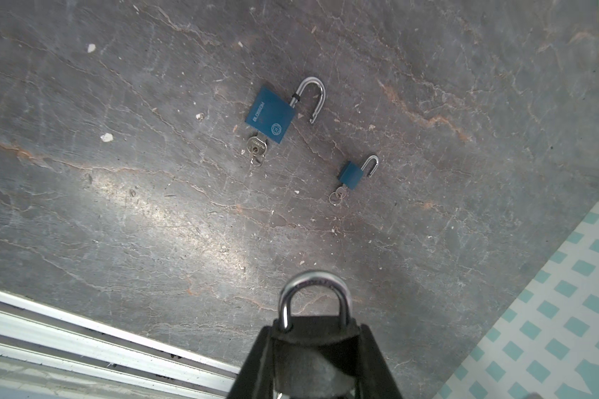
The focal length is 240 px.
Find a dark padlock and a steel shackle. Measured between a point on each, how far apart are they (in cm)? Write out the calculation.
Dark padlock: pixel (314, 342), depth: about 8.3 cm
Steel shackle: pixel (310, 278), depth: about 9.1 cm
Gap in the image plane: about 1.8 cm
Depth gap = 9.1 - 8.3 = 0.8 cm
Distance = sqrt(gap in the image plane^2 + depth gap^2) = sqrt(1.8^2 + 0.8^2) = 2.0 cm
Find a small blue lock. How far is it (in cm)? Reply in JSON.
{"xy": [272, 112], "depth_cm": 22.1}
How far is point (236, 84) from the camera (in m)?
0.216
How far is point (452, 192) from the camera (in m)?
0.365
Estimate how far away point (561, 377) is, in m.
0.483
